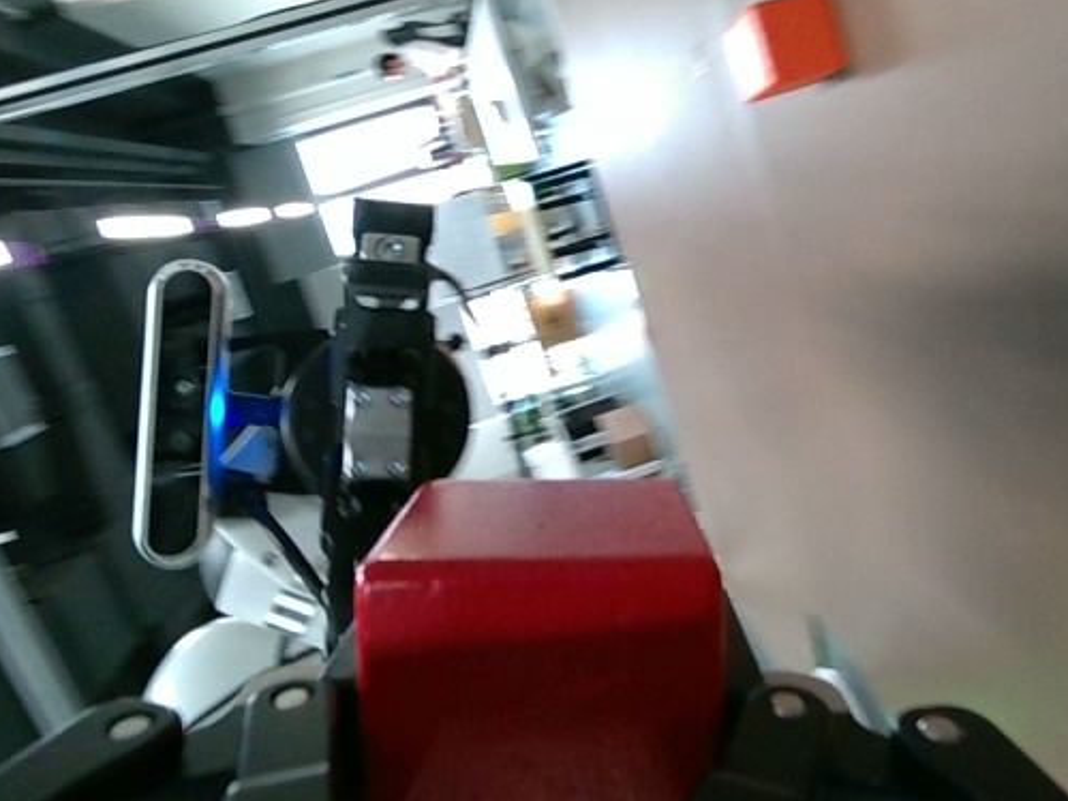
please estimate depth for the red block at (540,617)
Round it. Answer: 11 centimeters.
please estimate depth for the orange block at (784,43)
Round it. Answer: 48 centimeters.
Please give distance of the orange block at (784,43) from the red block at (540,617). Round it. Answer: 43 centimeters.
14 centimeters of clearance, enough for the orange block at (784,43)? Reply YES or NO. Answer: YES.
